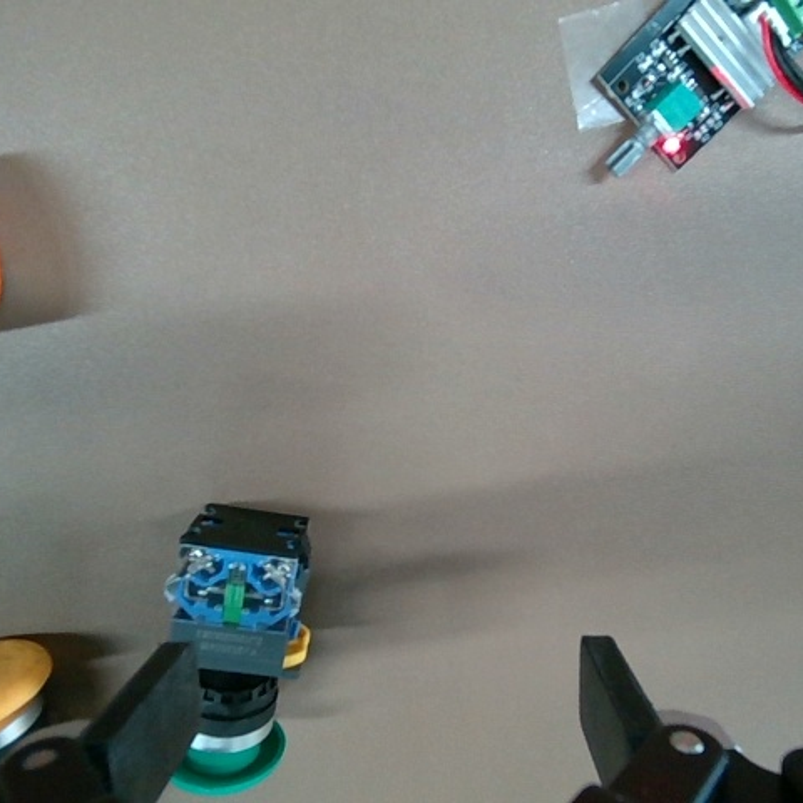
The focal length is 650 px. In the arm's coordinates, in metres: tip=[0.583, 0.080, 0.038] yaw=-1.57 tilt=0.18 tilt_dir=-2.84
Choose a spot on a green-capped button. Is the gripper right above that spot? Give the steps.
Green-capped button: at (238, 646)
Where the gripper would land: (394, 562)
Gap right in the image ≈ -0.045 m
Gap up in the image ≈ -0.009 m
Image right, in the arm's axes = (cos(yaw), sin(yaw)) = (cos(-1.57), sin(-1.57)) = (0.001, -1.000)
Image up, in the arm's axes = (-sin(yaw), cos(yaw)) = (1.000, 0.001)
Move = gap right * image right + gap up * image up = -0.045 * (0.001, -1.000) + (-0.009) * (1.000, 0.001) = (-0.009, 0.045) m
Goal = tip + move = (0.583, 0.080) + (-0.009, 0.045) = (0.574, 0.125) m
Distance to move = sqrt((-0.009)^2 + 0.045^2) = 0.046 m
Lined up (within 0.02 m)? 0.046 >= 0.02, so no
